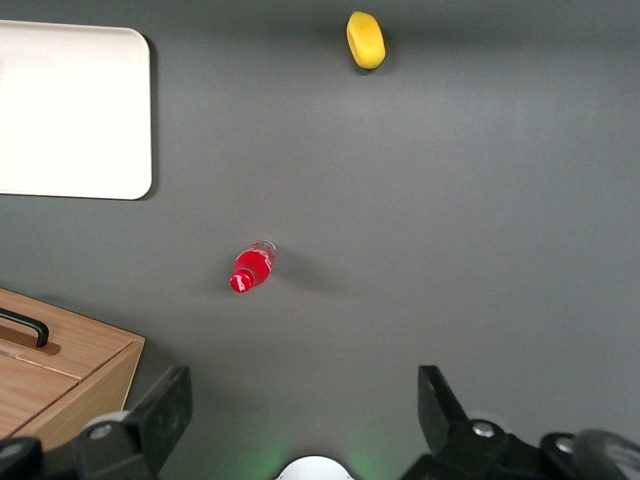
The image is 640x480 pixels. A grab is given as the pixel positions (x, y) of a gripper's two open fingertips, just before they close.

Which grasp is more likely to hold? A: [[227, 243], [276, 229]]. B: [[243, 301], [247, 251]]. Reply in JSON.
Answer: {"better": "B", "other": "misses"}

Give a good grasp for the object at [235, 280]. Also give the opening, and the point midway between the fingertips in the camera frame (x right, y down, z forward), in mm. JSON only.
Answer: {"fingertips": [[232, 262], [266, 284]], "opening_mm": 53, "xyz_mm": [-99, 44, 509]}

